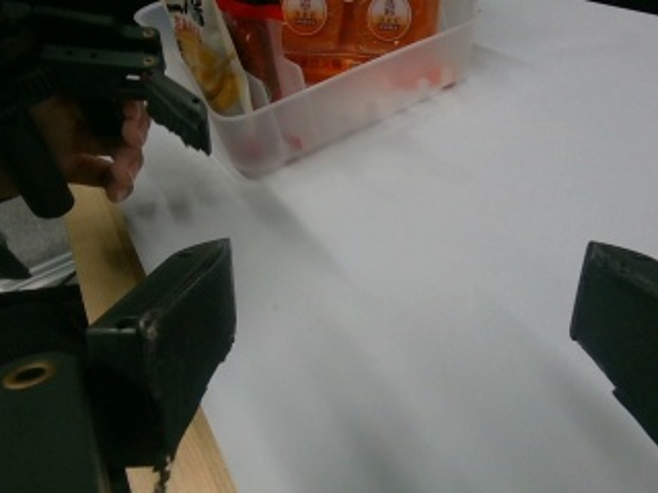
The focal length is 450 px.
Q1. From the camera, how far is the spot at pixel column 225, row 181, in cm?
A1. I'd estimate 32 cm.

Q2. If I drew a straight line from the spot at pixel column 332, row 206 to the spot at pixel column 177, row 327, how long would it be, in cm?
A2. Close to 22 cm.

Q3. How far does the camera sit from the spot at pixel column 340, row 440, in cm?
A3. Somewhere near 18 cm.

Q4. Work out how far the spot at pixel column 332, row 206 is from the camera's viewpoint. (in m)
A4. Somewhere near 0.28 m.

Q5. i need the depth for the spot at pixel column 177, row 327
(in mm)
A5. 71 mm or so.

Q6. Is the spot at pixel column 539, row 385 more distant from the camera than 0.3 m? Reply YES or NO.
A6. NO

